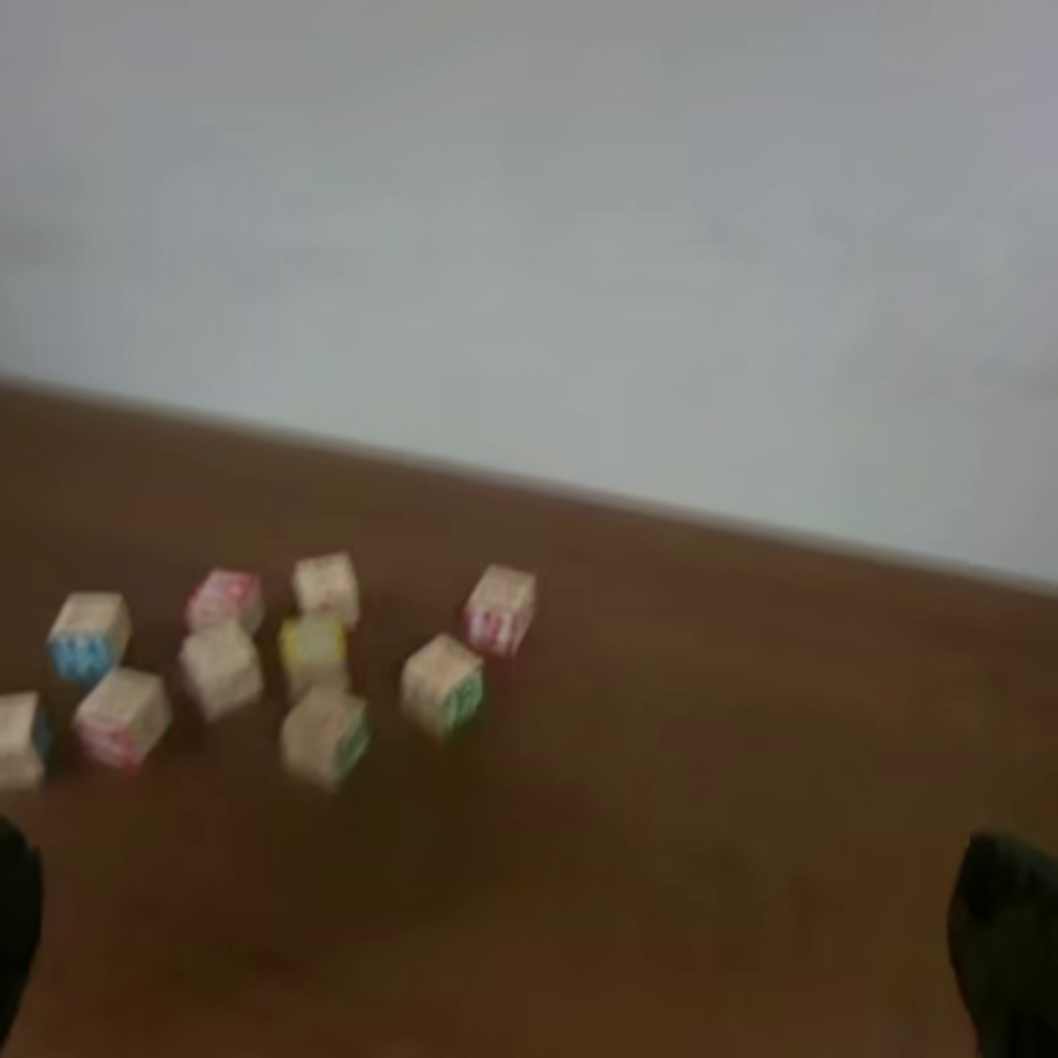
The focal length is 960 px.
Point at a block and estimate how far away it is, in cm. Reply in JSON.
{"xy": [92, 630], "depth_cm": 51.0}
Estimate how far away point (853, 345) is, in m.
0.553
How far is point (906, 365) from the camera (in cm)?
54.9
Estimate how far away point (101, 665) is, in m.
0.519
